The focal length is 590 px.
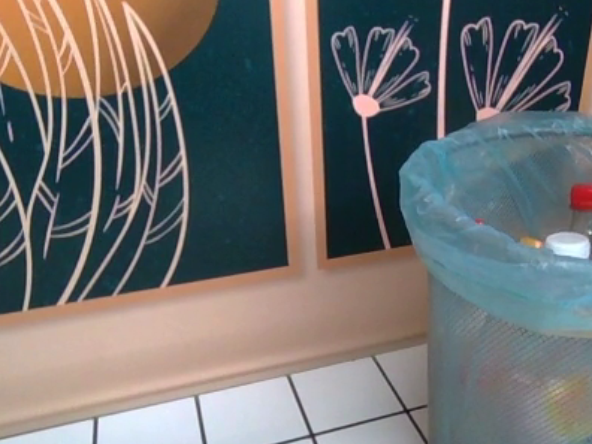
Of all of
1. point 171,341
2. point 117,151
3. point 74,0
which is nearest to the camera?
point 74,0

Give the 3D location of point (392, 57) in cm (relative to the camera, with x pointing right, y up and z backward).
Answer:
(9.5, 16.0, -58.5)

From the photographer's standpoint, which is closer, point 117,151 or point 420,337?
point 117,151

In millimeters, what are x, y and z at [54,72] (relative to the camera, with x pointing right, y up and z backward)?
(-197, 122, -523)

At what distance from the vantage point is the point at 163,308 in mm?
628

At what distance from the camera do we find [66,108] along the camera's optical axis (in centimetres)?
53.5

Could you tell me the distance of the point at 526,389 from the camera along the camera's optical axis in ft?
1.068

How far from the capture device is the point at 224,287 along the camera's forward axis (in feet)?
2.090

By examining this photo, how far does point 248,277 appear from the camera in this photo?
0.639 m

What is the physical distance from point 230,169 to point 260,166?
0.029 meters

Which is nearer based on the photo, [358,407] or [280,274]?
[358,407]

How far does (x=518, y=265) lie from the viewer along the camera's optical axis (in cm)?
28.1

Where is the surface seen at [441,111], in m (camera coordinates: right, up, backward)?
(0.154, 0.116, -0.619)

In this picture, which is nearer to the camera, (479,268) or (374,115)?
(479,268)

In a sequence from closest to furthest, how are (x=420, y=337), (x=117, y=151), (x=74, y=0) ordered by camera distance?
(x=74, y=0) → (x=117, y=151) → (x=420, y=337)

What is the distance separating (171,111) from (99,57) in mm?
71

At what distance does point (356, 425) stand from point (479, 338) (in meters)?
0.269

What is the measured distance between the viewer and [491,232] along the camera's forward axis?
0.302 meters

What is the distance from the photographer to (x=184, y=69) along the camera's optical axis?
54.5 centimetres

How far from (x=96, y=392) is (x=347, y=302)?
0.949 feet

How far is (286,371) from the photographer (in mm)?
656

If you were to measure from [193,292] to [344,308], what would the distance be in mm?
174

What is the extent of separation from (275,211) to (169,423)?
0.781 feet
